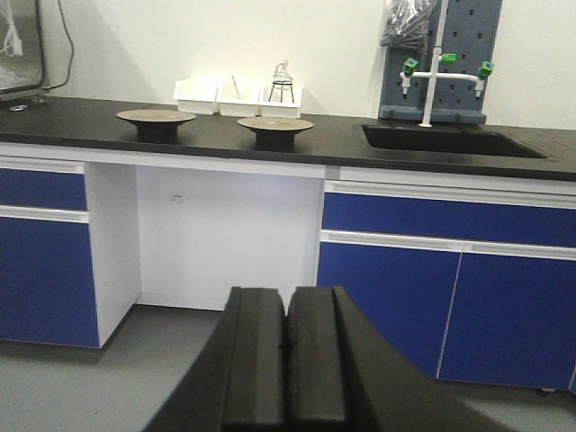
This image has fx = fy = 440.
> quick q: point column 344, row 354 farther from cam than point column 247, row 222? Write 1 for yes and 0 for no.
0
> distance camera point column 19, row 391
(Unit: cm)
136
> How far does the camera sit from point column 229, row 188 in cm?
161
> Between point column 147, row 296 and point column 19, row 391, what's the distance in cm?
53
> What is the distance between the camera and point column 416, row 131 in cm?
164
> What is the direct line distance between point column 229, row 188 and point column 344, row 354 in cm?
154
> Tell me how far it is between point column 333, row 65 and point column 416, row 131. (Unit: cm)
44
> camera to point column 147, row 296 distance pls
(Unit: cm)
178
